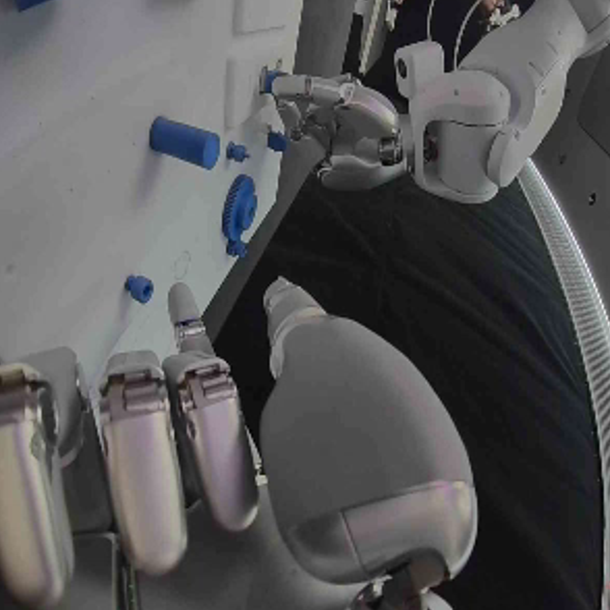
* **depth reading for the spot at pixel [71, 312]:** 11 cm
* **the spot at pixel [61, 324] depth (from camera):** 10 cm
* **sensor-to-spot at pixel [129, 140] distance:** 12 cm
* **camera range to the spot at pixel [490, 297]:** 121 cm
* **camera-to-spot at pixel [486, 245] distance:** 150 cm
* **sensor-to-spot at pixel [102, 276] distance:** 13 cm
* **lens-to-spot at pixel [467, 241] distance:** 143 cm
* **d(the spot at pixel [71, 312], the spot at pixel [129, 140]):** 8 cm
